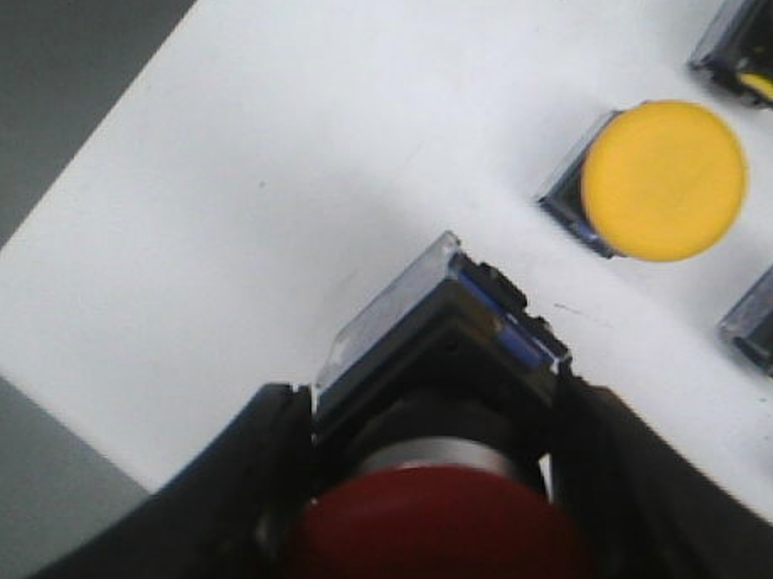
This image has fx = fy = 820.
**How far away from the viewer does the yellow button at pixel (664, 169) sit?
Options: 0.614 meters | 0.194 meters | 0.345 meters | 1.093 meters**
0.194 meters

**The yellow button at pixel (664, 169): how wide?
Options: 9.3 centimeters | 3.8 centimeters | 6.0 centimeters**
3.8 centimeters

